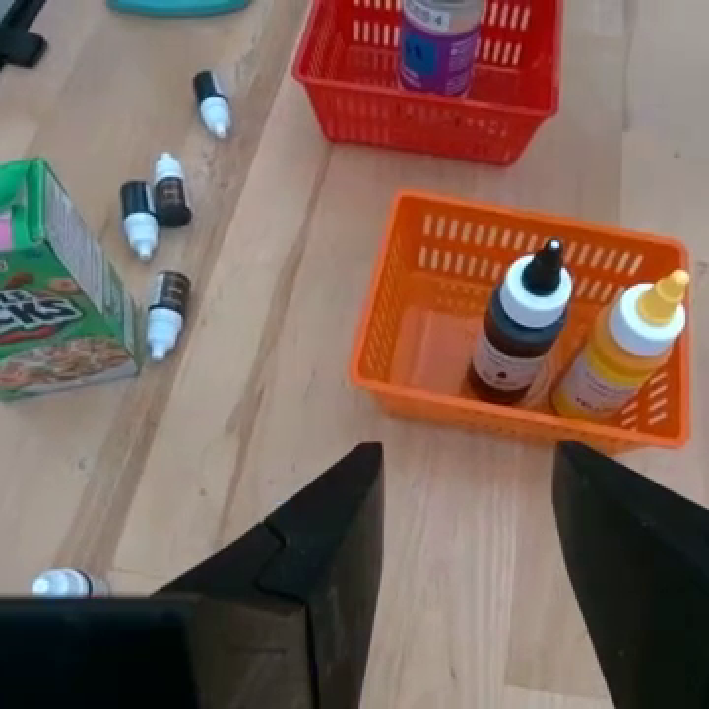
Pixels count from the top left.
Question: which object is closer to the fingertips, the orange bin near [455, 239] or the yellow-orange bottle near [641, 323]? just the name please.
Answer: yellow-orange bottle

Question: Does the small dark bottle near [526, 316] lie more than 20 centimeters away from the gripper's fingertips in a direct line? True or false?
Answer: False

